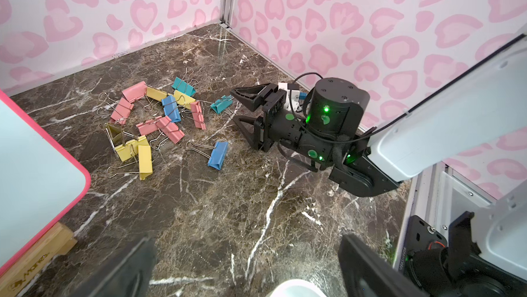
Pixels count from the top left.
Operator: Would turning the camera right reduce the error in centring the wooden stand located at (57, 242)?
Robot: No.
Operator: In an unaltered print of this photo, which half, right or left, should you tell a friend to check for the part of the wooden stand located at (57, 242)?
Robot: Left.
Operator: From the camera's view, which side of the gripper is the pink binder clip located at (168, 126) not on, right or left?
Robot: Right.
